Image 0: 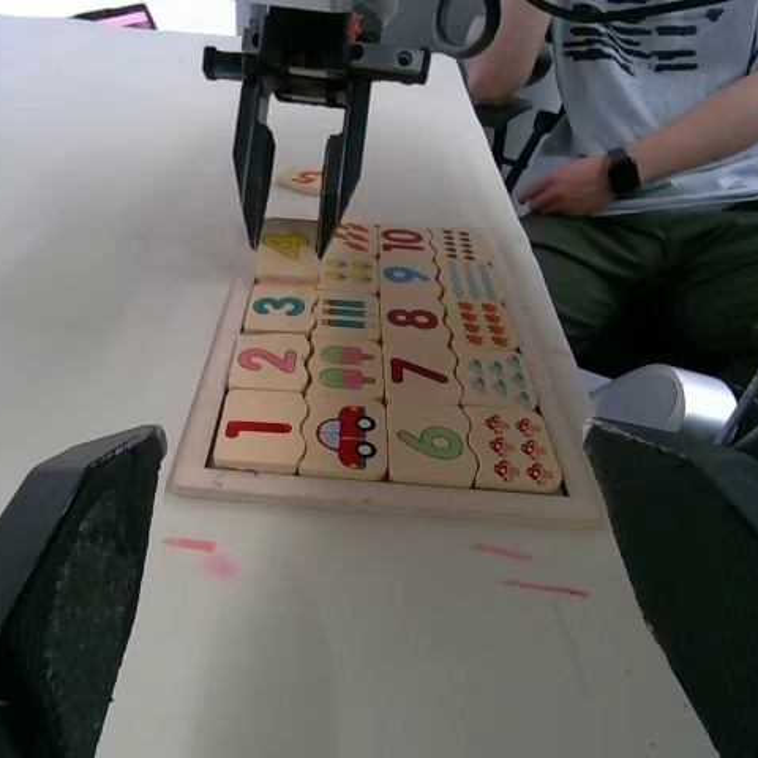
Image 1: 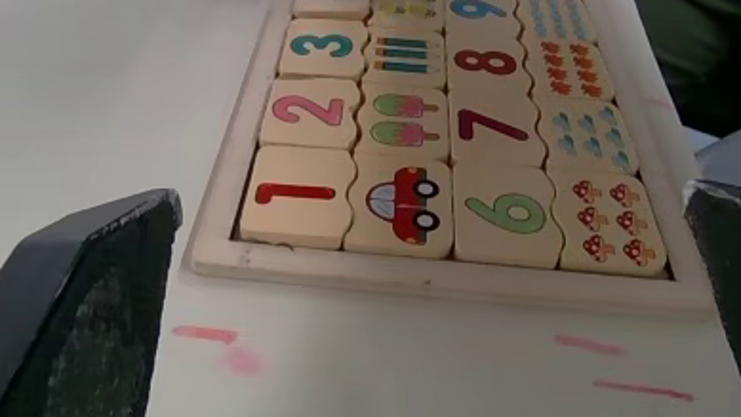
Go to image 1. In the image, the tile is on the right.
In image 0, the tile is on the left.
